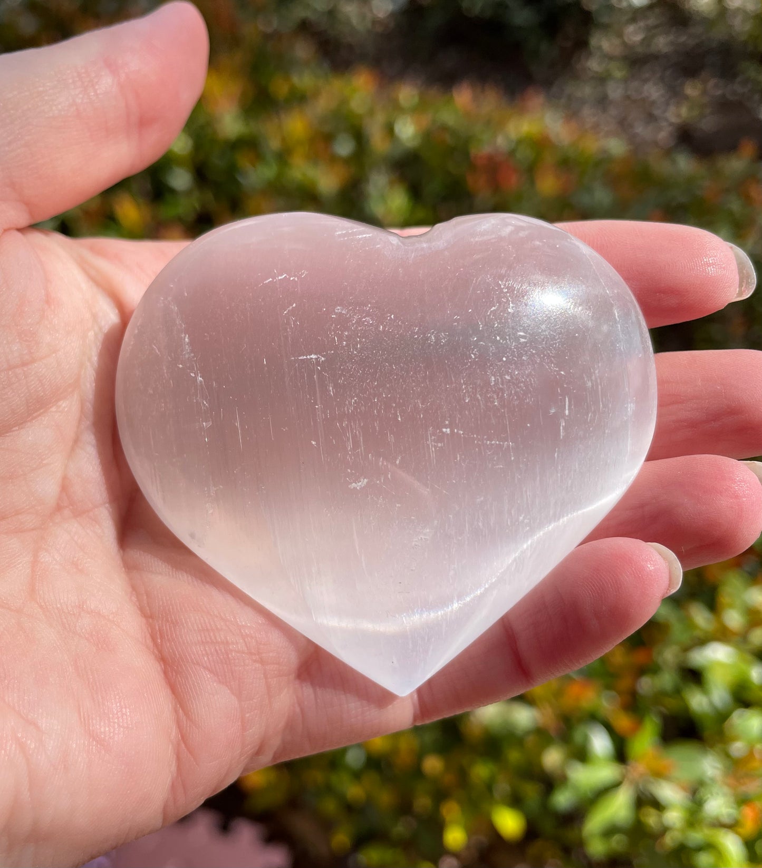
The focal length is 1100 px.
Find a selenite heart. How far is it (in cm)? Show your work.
Location: (386, 422)
Edge pixels: (121, 422), (655, 413)
Size in the image = √((655 − 121)² + (422 − 413)²) = 534 px
True size ≈ 8.5 cm
Depth = focal length × true size ÷ size in the image = 1100 × 8.5 ÷ 534 = 17.5 cm
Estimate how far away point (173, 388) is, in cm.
17.6
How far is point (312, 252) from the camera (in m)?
0.178
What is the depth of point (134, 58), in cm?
19.4
